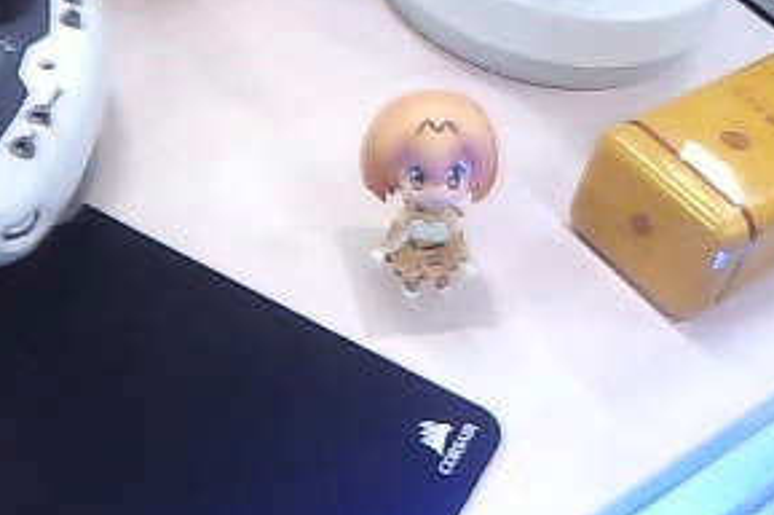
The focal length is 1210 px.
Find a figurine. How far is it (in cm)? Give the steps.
Pixel: (432, 135)
Opposite edges: (429, 92), (429, 282)
Apparent size = 282 - 92 = 190 px
Actual size ≈ 8.0 cm
Depth = focal length × actual size / apparent size = 1210 × 8.0 / 190 = 50.9 cm
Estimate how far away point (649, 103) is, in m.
0.666
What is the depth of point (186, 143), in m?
0.585
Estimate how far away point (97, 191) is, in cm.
55.4
